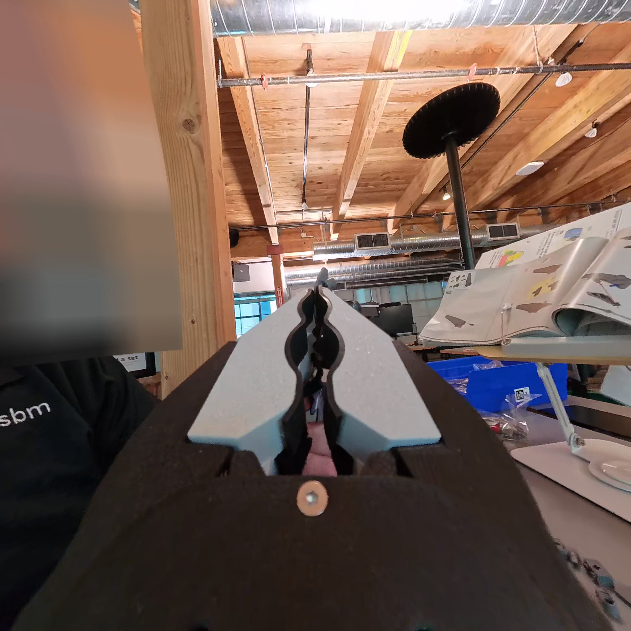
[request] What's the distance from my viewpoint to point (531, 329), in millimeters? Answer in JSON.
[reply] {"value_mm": 363}
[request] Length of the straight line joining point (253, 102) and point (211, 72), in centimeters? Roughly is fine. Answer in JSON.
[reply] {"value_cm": 227}
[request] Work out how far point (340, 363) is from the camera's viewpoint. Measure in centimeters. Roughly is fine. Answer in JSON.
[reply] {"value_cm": 9}
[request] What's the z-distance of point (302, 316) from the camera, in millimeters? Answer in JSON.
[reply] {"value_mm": 108}
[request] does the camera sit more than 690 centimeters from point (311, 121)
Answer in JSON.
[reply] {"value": false}
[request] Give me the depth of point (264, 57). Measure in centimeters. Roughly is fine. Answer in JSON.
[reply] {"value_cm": 231}
